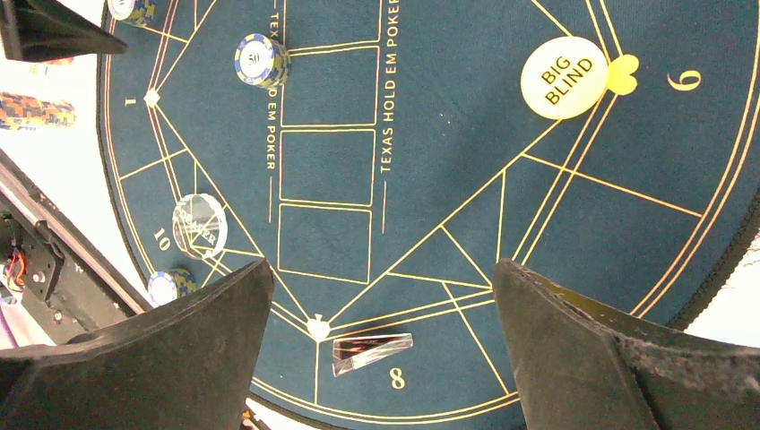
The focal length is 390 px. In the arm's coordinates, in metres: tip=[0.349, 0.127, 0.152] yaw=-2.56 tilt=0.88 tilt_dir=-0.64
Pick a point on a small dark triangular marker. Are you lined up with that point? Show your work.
Small dark triangular marker: pixel (357, 351)
Going straight down, the gripper lands at: (460, 232)
Gap right in the image ~ -0.070 m
Gap up in the image ~ -0.089 m
Image right, in the arm's axes = (cos(yaw), sin(yaw)) = (cos(-2.56), sin(-2.56)) = (-0.836, -0.549)
Image up, in the arm's axes = (-sin(yaw), cos(yaw)) = (0.549, -0.836)
Move = gap right * image right + gap up * image up = -0.070 * (-0.836, -0.549) + (-0.089) * (0.549, -0.836) = (0.010, 0.113) m
Goal = tip + move = (0.349, 0.127) + (0.010, 0.113) = (0.359, 0.240) m
Length of the move = sqrt(0.010**2 + 0.113**2) = 0.113 m
Lined up (within 0.02 m)? 0.113 >= 0.02, so no
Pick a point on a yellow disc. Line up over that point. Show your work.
Yellow disc: pixel (563, 80)
Going straight down, the gripper lands at: (460, 232)
Gap right in the image ~ 0.067 m
Gap up in the image ~ 0.100 m
Image right, in the arm's axes = (cos(yaw), sin(yaw)) = (cos(-2.56), sin(-2.56)) = (-0.836, -0.549)
Image up, in the arm's axes = (-sin(yaw), cos(yaw)) = (0.549, -0.836)
Move = gap right * image right + gap up * image up = 0.067 * (-0.836, -0.549) + 0.100 * (0.549, -0.836) = (-0.001, -0.120) m
Goal = tip + move = (0.349, 0.127) + (-0.001, -0.120) = (0.348, 0.007) m
Length of the move = sqrt((-0.001)**2 + (-0.120)**2) = 0.120 m
Lined up to begin with (within 0.02 m)? 0.120 >= 0.02, so no
